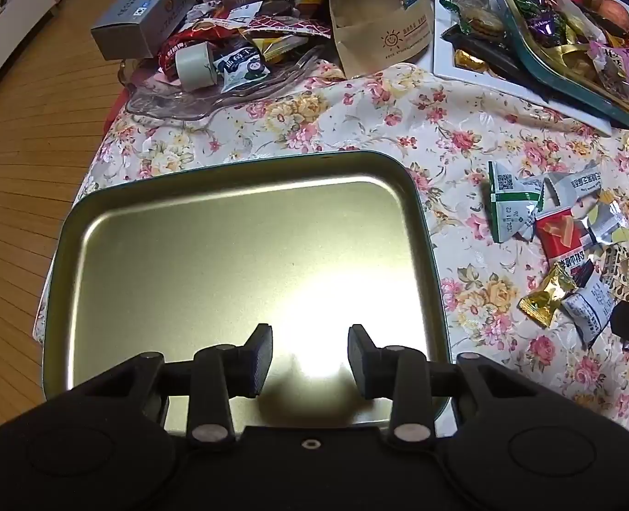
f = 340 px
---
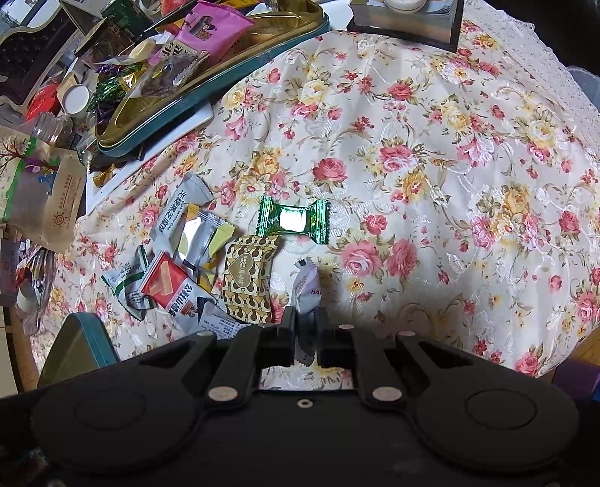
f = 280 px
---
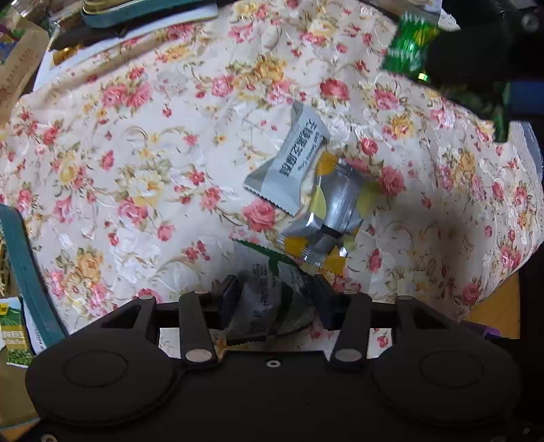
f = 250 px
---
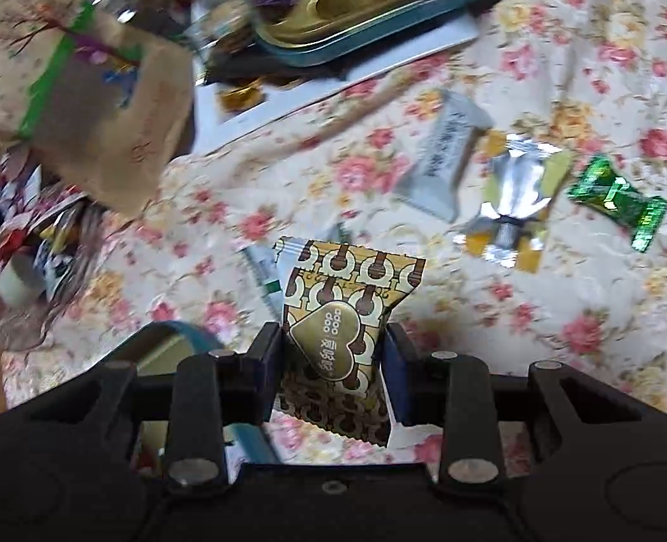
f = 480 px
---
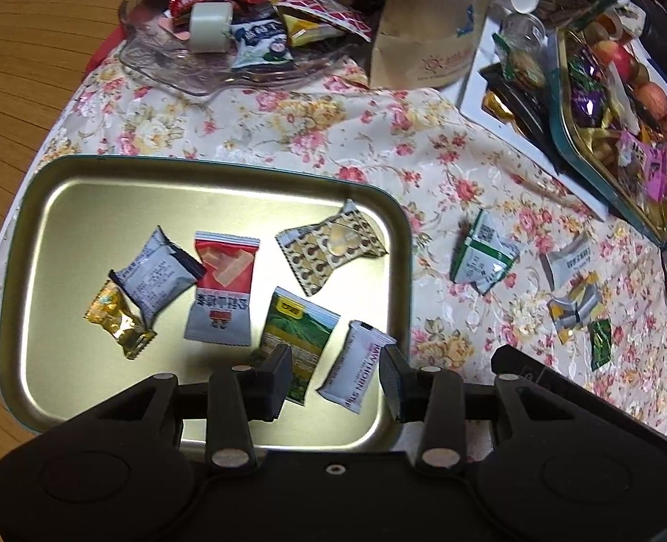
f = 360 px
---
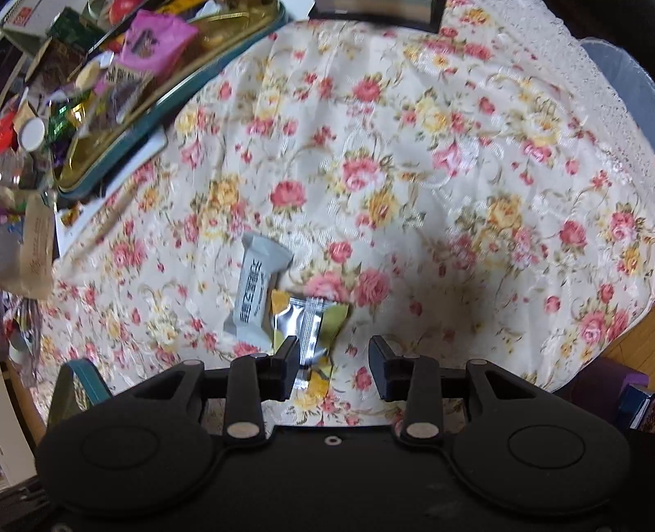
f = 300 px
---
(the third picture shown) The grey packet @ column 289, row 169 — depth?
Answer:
16.0cm from the camera.
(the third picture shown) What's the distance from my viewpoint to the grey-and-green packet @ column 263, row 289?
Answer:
Roughly 13.4cm from the viewpoint.
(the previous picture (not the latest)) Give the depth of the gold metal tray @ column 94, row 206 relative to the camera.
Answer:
Estimated at 23.1cm.
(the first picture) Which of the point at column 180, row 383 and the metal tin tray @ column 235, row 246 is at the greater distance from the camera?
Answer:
The metal tin tray @ column 235, row 246 is deeper.
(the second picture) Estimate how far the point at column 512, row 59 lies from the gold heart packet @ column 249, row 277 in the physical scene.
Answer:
I'd say 35.0cm.
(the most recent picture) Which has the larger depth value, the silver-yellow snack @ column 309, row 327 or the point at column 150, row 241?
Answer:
The more distant is the point at column 150, row 241.
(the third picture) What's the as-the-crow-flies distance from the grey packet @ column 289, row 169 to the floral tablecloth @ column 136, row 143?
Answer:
Around 12.4cm, point to point.
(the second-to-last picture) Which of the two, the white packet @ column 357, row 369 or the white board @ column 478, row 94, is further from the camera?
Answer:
The white board is the farther one.
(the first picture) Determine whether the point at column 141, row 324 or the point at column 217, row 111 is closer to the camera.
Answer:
The point at column 141, row 324 is nearer the lens.
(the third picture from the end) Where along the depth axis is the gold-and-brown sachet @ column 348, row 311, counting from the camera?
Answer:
Maybe 13.1cm.
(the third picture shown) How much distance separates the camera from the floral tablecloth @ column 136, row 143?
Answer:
Roughly 17.3cm.
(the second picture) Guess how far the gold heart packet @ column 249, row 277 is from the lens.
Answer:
Its depth is about 20.4cm.
